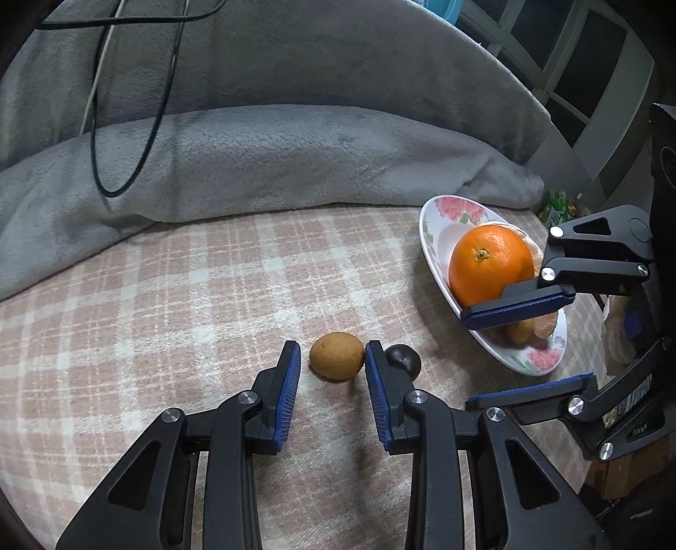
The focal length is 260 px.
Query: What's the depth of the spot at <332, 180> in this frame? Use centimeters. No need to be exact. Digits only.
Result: 19
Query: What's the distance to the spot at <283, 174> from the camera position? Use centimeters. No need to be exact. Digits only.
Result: 17
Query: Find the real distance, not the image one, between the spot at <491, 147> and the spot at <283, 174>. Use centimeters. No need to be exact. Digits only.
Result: 30
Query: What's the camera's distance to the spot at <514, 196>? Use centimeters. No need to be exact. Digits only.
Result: 32
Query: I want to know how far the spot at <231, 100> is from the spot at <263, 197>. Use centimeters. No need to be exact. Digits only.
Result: 8
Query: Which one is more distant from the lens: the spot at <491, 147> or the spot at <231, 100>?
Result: spot at <491, 147>
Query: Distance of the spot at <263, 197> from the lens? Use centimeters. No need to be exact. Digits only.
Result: 18
